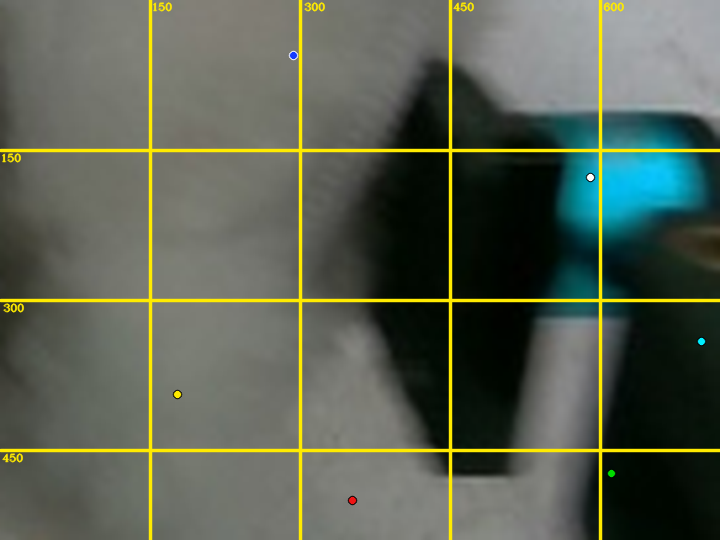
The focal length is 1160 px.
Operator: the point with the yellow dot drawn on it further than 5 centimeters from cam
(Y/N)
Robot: Y.
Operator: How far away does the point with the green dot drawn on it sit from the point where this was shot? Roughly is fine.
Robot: Around 8 centimeters.
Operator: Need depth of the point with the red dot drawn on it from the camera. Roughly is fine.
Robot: Around 16 centimeters.
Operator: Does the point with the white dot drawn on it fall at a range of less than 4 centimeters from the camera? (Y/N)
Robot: N.
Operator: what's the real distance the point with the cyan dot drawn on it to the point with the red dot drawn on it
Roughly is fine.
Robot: Around 9 centimeters.
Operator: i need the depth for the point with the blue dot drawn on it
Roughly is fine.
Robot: Around 9 centimeters.
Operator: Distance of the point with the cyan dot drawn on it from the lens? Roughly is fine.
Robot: Around 7 centimeters.
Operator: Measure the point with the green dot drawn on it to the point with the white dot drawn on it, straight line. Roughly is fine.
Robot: Around 2 centimeters.
